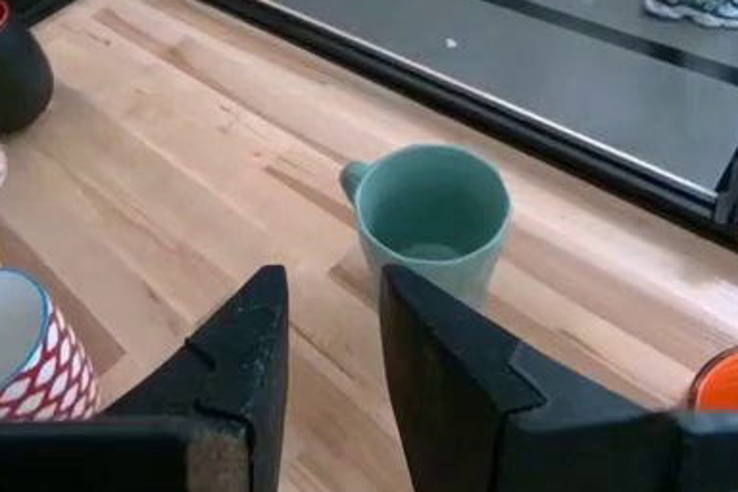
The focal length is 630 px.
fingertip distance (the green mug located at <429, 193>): 31.0 centimetres
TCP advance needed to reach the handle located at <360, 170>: 29.7 centimetres
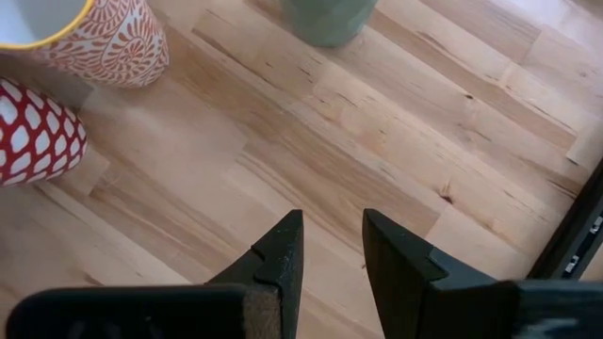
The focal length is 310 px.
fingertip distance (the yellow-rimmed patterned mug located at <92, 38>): 17.4 centimetres
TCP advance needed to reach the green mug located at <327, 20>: 13.7 centimetres
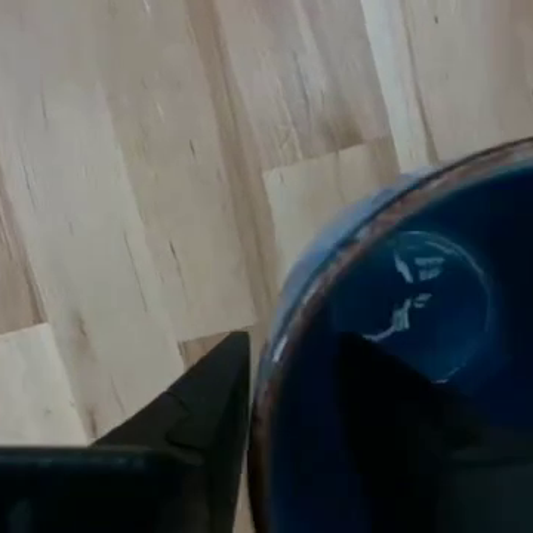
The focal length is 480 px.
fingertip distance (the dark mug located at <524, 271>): 8.2 centimetres
